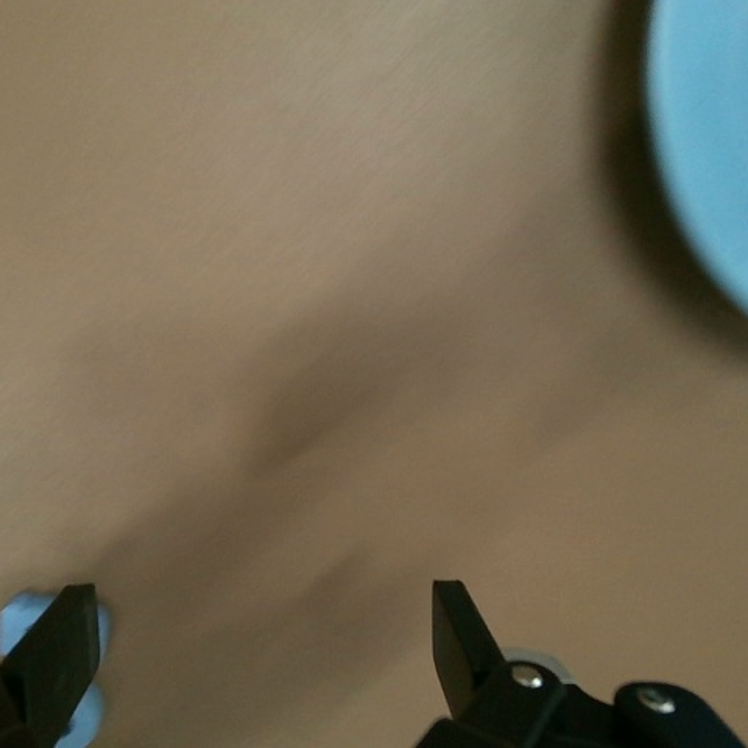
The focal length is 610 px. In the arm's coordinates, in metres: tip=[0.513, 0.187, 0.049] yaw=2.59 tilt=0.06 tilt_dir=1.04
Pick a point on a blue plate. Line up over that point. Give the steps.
Blue plate: at (722, 55)
Where the gripper would land: (272, 515)
Offset right in the picture ≈ 0.146 m
Offset up in the picture ≈ 0.152 m
Picture right, in the arm's axes = (cos(yaw), sin(yaw)) = (cos(2.59), sin(2.59)) = (-0.852, 0.524)
Picture up, in the arm's axes = (-sin(yaw), cos(yaw)) = (-0.524, -0.852)
Move = offset right · picture right + offset up · picture up = 0.146 · (-0.852, 0.524) + 0.152 · (-0.524, -0.852) = (-0.204, -0.053) m
Goal = tip + move = (0.513, 0.187) + (-0.204, -0.053) = (0.309, 0.134) m
Length of the move = √((-0.204)² + (-0.053)²) = 0.211 m
Already lined up (within 0.02 m)? 0.211 ≥ 0.02, so no
